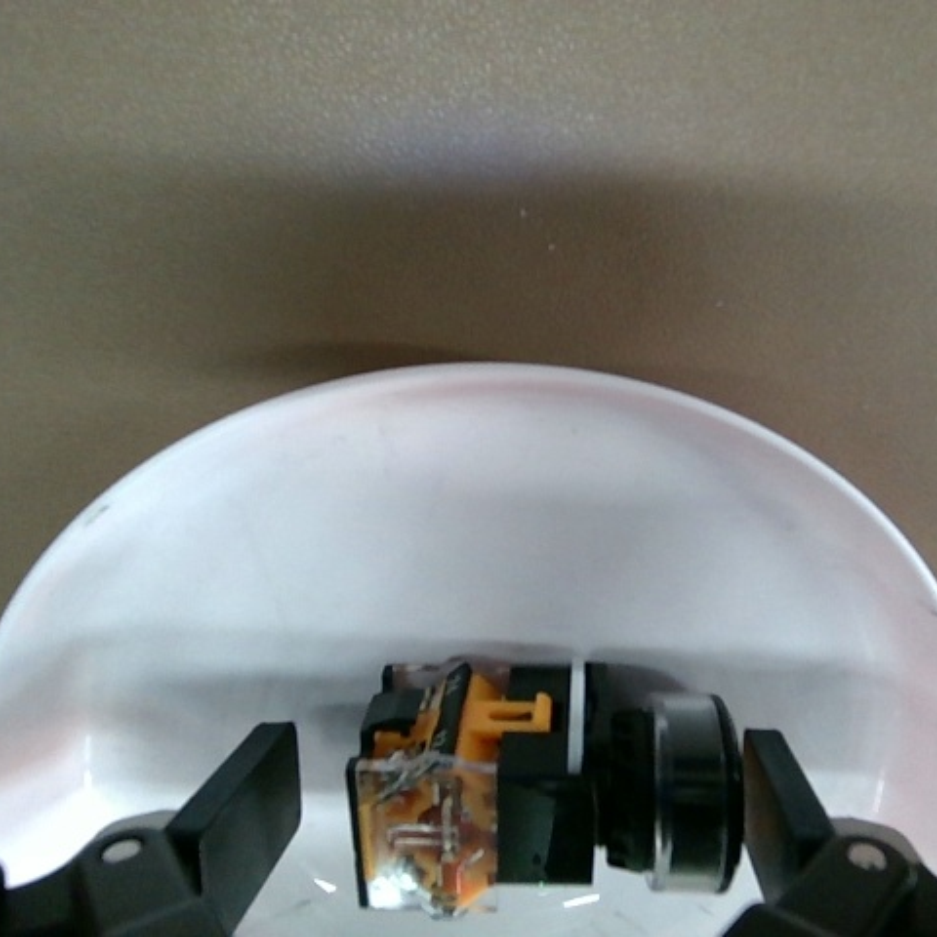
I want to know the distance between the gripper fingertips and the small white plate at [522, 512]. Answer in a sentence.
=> The gap between the jaw tips and the small white plate at [522, 512] is about 2.3 in.
